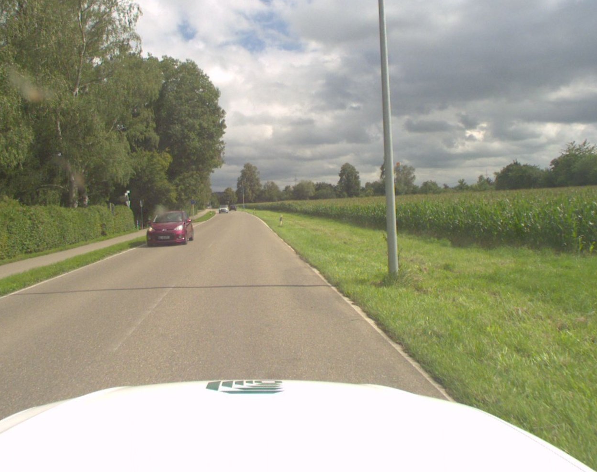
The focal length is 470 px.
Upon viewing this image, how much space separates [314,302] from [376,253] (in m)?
7.60

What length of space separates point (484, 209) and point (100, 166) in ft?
89.8

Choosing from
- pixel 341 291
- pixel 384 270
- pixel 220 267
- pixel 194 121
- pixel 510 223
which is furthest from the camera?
pixel 194 121

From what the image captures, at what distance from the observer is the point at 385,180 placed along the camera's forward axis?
29.2 feet

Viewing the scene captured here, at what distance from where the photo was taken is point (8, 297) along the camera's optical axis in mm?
8227

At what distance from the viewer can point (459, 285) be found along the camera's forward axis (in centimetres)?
919

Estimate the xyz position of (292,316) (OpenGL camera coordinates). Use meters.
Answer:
(-0.12, -1.07, -6.50)

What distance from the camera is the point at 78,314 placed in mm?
6494

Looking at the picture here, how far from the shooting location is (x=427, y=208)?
24.4 m

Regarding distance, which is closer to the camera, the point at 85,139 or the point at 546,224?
the point at 546,224

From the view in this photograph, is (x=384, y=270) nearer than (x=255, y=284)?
No

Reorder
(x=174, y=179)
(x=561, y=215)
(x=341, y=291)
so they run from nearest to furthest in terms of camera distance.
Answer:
(x=341, y=291), (x=561, y=215), (x=174, y=179)

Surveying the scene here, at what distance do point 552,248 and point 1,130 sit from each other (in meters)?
22.0

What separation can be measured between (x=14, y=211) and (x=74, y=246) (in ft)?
16.7

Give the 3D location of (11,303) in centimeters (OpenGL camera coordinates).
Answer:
(-499, -115, -755)

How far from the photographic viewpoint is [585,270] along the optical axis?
10.8 metres

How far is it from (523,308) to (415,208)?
1883cm

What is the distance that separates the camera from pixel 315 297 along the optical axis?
7854mm

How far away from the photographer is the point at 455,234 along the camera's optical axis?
2166 cm

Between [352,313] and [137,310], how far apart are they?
122 inches

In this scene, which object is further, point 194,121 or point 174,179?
point 174,179

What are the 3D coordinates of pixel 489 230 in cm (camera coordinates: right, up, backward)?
(697, 26, -1861)

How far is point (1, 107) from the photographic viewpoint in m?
15.5
